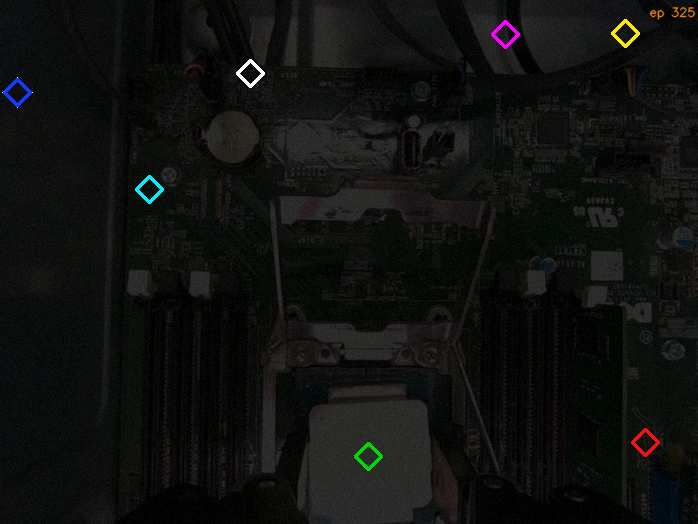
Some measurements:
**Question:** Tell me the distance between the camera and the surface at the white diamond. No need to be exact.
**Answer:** 17 cm

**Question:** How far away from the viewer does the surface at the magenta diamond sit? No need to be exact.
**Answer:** 18 cm

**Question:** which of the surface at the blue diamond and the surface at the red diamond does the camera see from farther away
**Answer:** The surface at the red diamond

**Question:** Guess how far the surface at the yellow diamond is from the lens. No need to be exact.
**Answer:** 19 cm

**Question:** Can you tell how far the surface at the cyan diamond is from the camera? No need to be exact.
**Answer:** 16 cm

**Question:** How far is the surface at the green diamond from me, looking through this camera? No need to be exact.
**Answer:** 14 cm

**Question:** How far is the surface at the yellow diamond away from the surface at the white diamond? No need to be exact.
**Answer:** 16 cm

